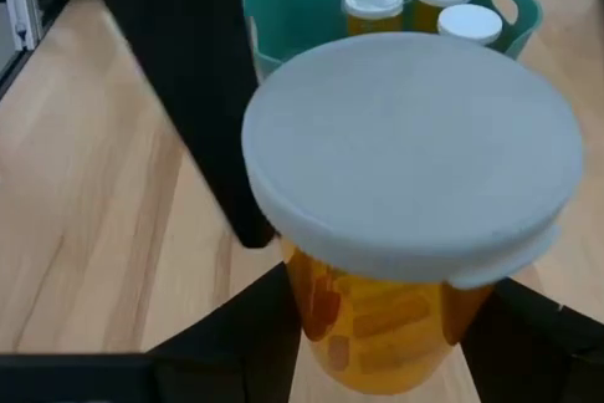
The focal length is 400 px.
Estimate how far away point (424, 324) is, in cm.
6.6
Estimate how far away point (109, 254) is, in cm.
26.1
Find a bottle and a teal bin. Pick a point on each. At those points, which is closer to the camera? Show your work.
Bottle: pixel (373, 1), depth ≈ 30.4 cm
Teal bin: pixel (292, 5), depth ≈ 34.3 cm
Compare the depths: 30.4 < 34.3
Closer: bottle
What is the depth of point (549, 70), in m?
0.357
